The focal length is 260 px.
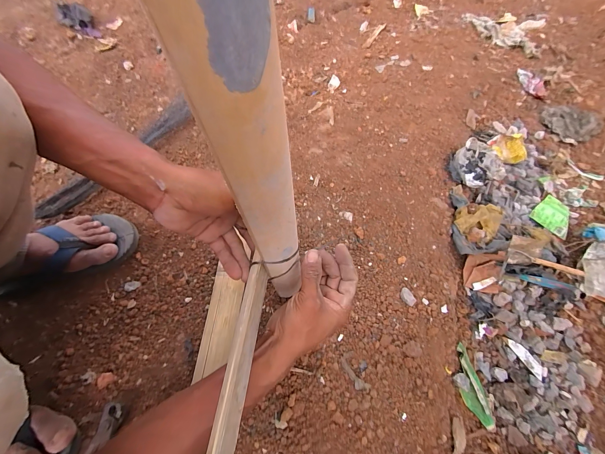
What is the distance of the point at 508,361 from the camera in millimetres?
448

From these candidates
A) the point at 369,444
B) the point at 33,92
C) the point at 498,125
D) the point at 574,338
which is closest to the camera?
the point at 33,92

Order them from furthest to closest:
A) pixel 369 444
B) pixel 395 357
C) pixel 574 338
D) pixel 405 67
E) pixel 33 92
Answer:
pixel 405 67 > pixel 574 338 > pixel 395 357 > pixel 369 444 > pixel 33 92

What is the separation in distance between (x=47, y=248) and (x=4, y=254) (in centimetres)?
8.0

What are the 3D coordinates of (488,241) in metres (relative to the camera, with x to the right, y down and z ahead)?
(0.348, 0.027, 0.491)

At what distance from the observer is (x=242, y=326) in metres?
0.244

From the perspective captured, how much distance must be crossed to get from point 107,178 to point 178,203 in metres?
0.072

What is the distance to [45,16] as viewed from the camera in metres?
0.894

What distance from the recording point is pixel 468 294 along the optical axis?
1.543 ft

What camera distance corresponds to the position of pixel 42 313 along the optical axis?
0.447 m

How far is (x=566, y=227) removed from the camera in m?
0.532

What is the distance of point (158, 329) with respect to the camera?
0.428 m

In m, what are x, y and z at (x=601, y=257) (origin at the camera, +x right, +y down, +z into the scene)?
(0.512, 0.052, 0.448)

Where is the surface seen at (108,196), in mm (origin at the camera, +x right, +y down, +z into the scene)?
(-406, -63, 548)

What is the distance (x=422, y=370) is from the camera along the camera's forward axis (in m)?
0.383

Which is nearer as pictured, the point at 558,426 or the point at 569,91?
the point at 558,426

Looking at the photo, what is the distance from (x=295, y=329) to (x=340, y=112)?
20.97 inches

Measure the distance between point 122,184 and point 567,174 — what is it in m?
0.862

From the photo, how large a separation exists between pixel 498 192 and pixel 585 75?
576 millimetres

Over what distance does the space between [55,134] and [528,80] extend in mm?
1063

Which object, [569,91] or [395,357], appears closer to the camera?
[395,357]

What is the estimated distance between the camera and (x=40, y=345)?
432 millimetres

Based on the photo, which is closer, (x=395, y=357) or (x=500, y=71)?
(x=395, y=357)
